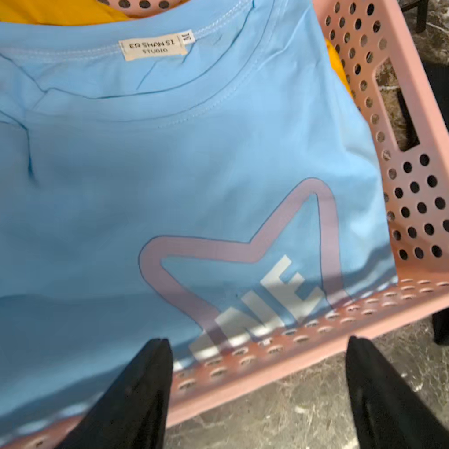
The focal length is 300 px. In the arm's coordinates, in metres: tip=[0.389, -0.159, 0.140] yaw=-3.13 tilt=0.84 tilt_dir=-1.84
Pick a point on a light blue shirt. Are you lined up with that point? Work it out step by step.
Light blue shirt: at (178, 210)
Where the gripper would land, going straight down: (218, 326)
Gap right in the image: about -0.027 m
Gap up in the image: about 0.064 m
Image right, in the arm's axes = (cos(yaw), sin(yaw)) = (cos(-3.13), sin(-3.13)) = (-1.000, -0.012)
Image up, in the arm's axes = (-sin(yaw), cos(yaw)) = (0.012, -1.000)
Move = gap right * image right + gap up * image up = -0.027 * (-1.000, -0.012) + 0.064 * (0.012, -1.000) = (0.028, -0.064) m
New position = tip + move = (0.389, -0.159) + (0.028, -0.064) = (0.417, -0.223) m
Distance to move = sqrt(0.028^2 + (-0.064)^2) = 0.070 m
Lined up (within 0.02 m)? 0.070 >= 0.02, so no
